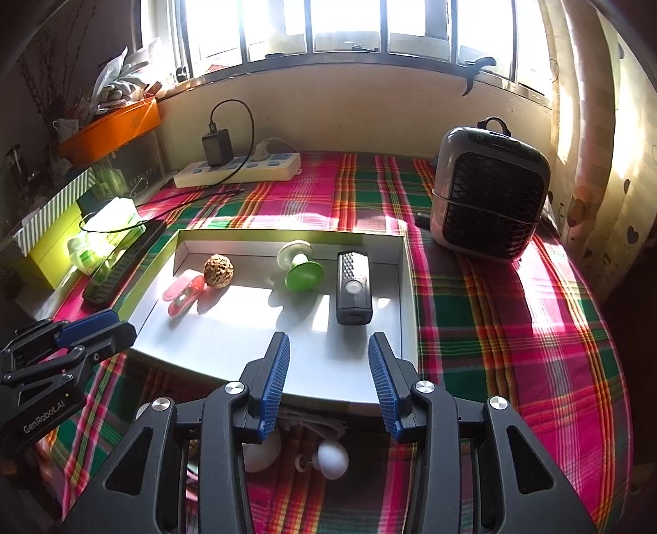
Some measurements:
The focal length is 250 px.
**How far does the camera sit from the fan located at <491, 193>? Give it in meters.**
It's about 0.185 meters away.

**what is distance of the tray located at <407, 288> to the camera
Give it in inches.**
Its depth is about 7.4 inches.

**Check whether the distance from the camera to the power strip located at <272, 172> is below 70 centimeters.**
yes

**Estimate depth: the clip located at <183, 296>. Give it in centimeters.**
20.6 centimeters from the camera.

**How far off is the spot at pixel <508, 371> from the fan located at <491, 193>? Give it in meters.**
Approximately 0.154 meters.

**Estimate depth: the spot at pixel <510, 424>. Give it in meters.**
I'd say 0.052 meters.

